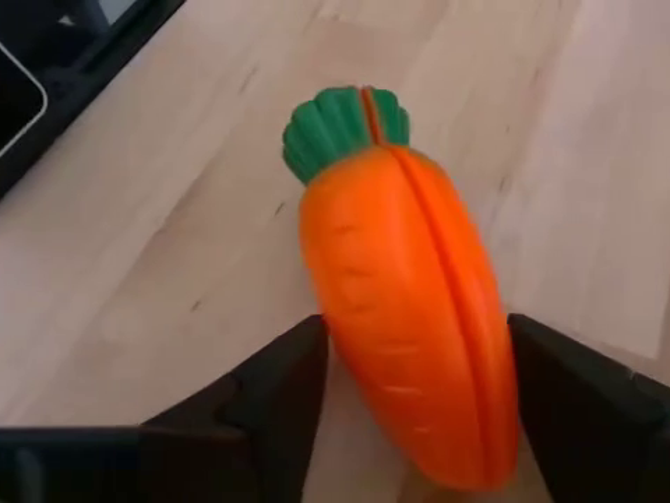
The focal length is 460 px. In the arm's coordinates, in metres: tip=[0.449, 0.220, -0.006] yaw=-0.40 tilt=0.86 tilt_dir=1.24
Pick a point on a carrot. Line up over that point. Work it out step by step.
Carrot: at (405, 302)
Going straight down, the gripper lands at: (424, 333)
Gap right in the picture ~ -0.004 m
Gap up in the picture ~ -0.003 m
Picture right, in the arm's axes = (cos(yaw), sin(yaw)) = (cos(-0.40), sin(-0.40)) = (0.921, -0.389)
Picture up, in the arm's axes = (-sin(yaw), cos(yaw)) = (0.389, 0.921)
Move = gap right * picture right + gap up * picture up = -0.004 * (0.921, -0.389) + (-0.003) * (0.389, 0.921) = (-0.005, -0.001) m
Goal = tip + move = (0.449, 0.220) + (-0.005, -0.001) = (0.444, 0.219) m
Distance to move = sqrt((-0.005)**2 + (-0.001)**2) = 0.005 m
Lined up before moving (within 0.02 m)? 0.005 < 0.02, so yes
